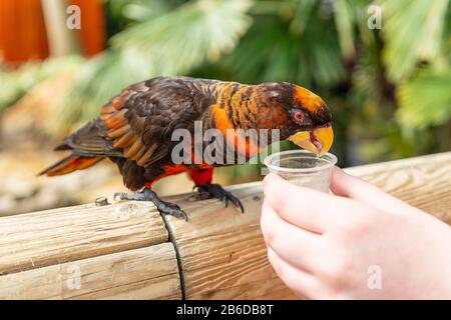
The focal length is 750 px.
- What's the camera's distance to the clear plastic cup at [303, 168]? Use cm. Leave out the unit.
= 50.0
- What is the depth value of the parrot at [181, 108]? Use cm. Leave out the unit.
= 60.5
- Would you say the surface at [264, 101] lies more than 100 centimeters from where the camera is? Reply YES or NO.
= NO
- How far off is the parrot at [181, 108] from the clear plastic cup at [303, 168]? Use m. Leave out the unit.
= 0.145
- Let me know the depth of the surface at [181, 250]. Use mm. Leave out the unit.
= 536
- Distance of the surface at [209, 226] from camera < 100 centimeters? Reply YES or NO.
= YES
